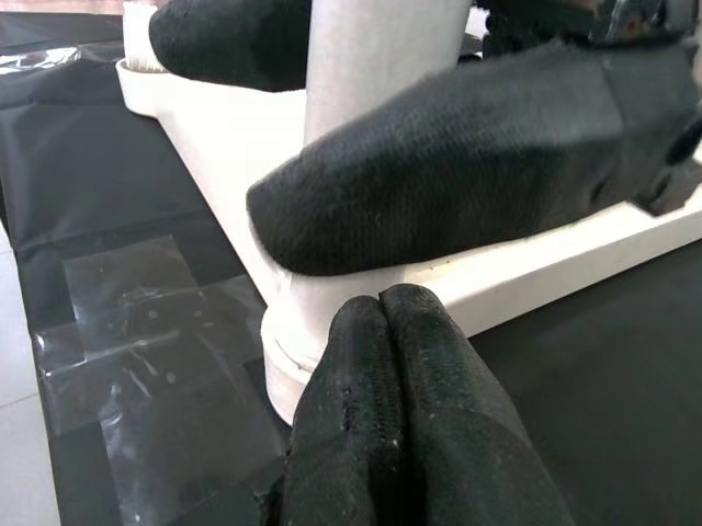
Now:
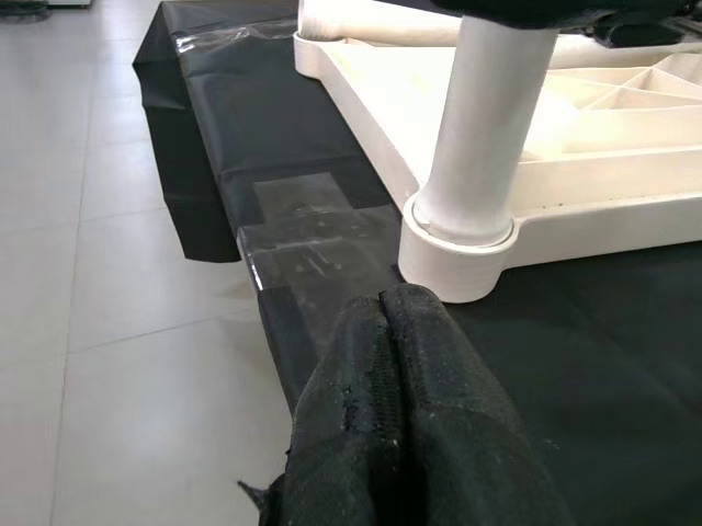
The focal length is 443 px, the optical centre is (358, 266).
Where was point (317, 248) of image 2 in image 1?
[144, 352]
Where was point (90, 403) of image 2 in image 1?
out of view
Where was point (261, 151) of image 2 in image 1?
[81, 213]
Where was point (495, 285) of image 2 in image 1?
hidden
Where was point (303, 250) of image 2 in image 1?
[123, 358]
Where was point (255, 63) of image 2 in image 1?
[86, 92]
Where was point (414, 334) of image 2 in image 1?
on the gripper
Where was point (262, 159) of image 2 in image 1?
[81, 225]
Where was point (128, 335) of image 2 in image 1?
out of view
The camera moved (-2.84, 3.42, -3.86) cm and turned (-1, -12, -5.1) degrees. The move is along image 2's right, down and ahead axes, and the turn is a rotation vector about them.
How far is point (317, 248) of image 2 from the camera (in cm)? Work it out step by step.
Match in image 1: (144, 352)
Lens distortion: small
Corrected for the turn = (144, 352) rotated by (1, 12, 5.1) degrees = (244, 324)
Disparity in y = 324 - 248 = 76 px
Pixels from centre = 324 - 266 = 58 px
Depth = (focal length * move down - pixels from centre * move ahead) / disparity = (443 * 3.42 - 58 * (-3.86)) / 76 = (1515.06 - (-223.88)) / 76 = 1738.94 / 76 = 22.9 cm
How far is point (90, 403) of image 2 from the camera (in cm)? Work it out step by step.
Match in image 1: out of view, so can't triangulate
Depth ≈ 83.3 cm
